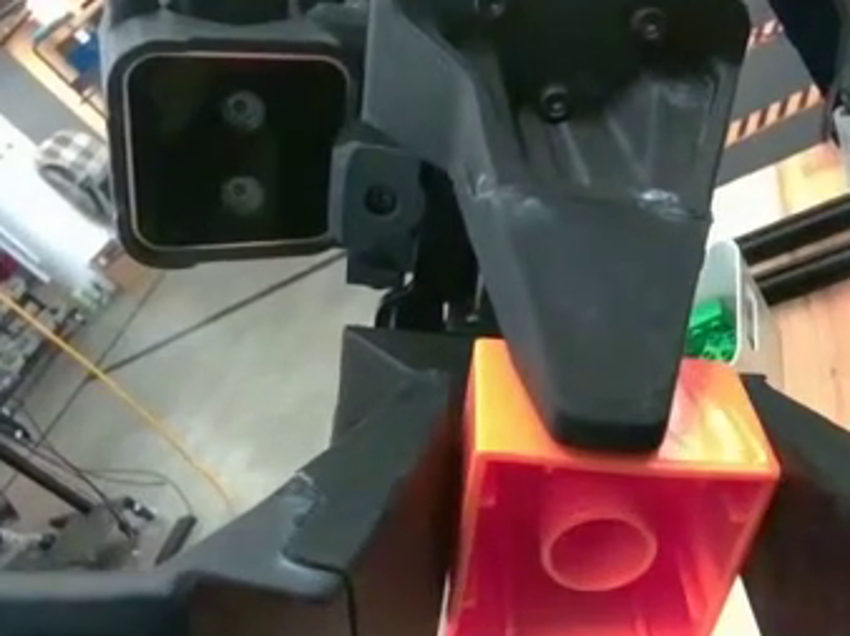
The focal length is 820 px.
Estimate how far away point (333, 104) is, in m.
0.161
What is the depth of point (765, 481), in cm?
8.3
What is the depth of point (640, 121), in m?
0.120
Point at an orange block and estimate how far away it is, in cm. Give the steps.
Pixel: (604, 536)
Edges: (466, 493), (758, 522)
Size in pixels = sqrt((758 - 466)^2 + (522 - 493)^2) = 293 px
Physical size: about 3.1 cm
Depth = focal length * physical size / size in pixels = 820 * 3.1 / 293 = 8.7 cm
